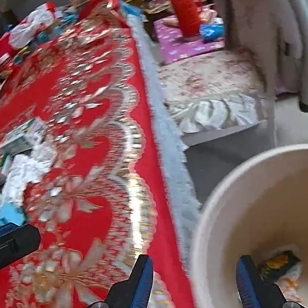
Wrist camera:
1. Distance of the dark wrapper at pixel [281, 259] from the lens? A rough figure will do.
36 centimetres.
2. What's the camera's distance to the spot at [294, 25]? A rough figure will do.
45 centimetres.
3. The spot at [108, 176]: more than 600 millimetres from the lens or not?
No.
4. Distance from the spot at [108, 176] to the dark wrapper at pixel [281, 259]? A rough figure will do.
34 centimetres.
